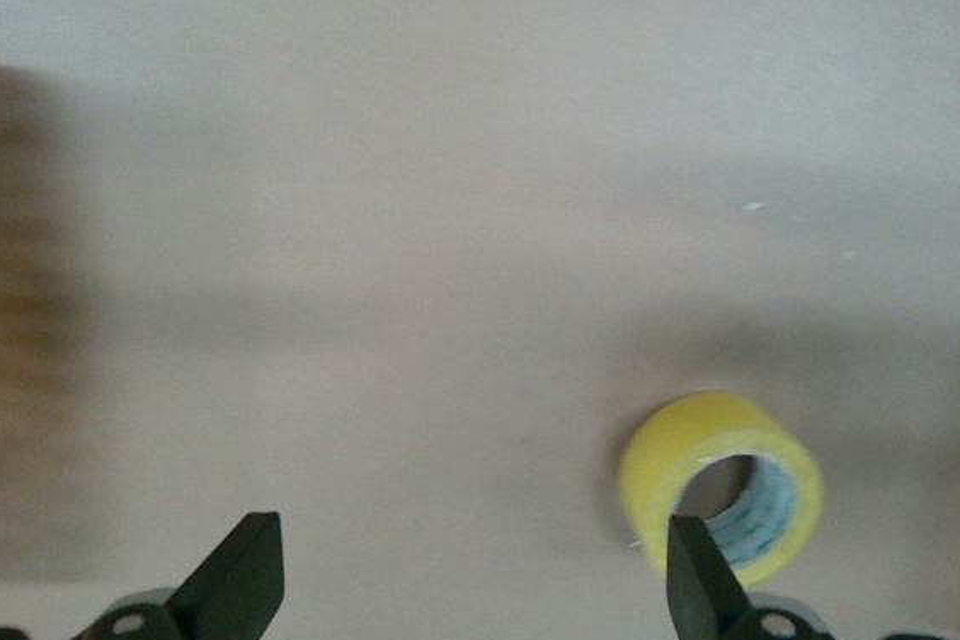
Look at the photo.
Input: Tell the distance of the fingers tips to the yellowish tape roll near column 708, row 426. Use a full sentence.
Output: The straight-line distance between the gripper tips and the yellowish tape roll near column 708, row 426 is 0.236 meters.
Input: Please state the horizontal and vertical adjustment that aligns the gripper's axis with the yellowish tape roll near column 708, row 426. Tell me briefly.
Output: Move 0.118 meters to the right and 0.023 meters down.
